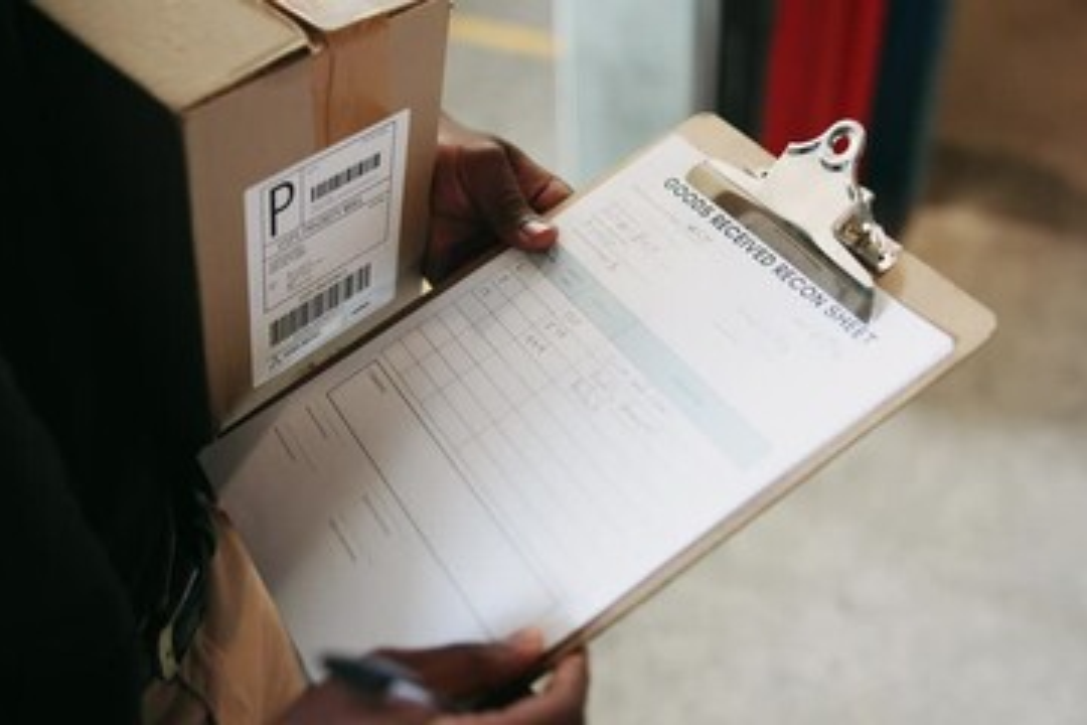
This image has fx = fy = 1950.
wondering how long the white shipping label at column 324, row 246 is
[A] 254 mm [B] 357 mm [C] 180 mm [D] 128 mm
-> D
